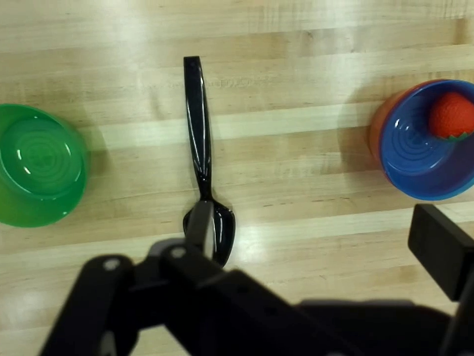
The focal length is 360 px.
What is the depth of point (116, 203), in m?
0.403
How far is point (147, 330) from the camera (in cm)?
45.1
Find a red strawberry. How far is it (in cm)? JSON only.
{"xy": [454, 116], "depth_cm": 35.1}
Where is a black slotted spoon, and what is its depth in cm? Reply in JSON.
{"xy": [198, 123], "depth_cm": 37.3}
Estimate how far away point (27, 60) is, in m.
0.354
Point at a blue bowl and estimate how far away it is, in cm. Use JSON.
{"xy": [417, 148], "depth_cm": 40.0}
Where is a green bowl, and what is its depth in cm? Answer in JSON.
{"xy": [20, 165], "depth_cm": 37.9}
